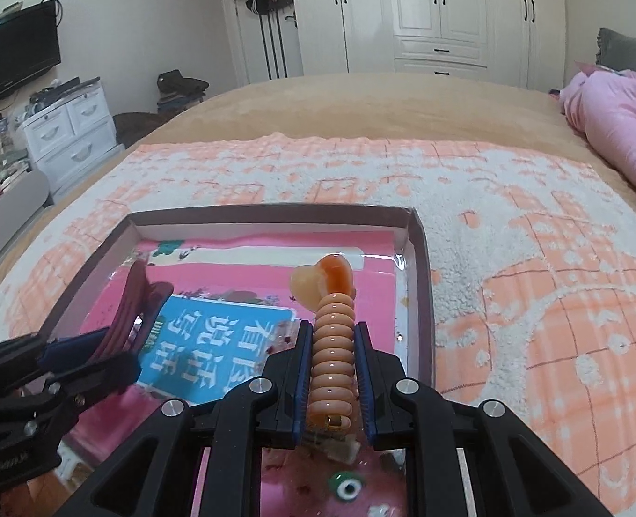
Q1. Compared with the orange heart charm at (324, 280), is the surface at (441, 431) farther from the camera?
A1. No

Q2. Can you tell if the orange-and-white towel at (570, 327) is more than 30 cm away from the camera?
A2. No

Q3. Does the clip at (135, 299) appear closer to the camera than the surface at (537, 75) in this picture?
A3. Yes

